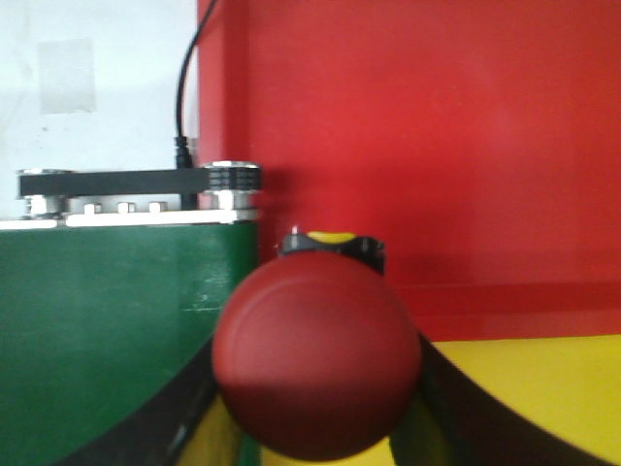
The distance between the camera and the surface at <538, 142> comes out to 0.279 m.
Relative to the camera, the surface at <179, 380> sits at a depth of 0.086 m.
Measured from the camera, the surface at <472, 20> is 0.277 m away.
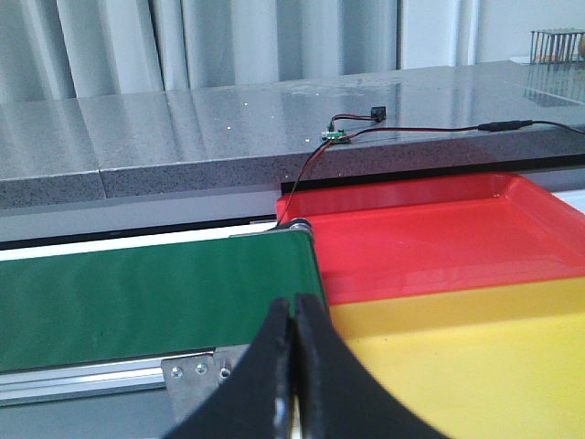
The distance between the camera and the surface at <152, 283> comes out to 0.361 m.
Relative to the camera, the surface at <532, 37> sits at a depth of 1.036 m.
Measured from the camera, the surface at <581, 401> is 0.308 m away.
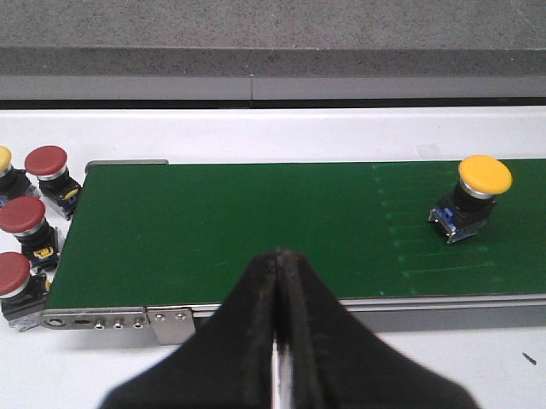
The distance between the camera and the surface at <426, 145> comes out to 0.544 m.
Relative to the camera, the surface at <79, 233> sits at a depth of 0.357 m.
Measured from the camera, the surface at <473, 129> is 0.568 m away.
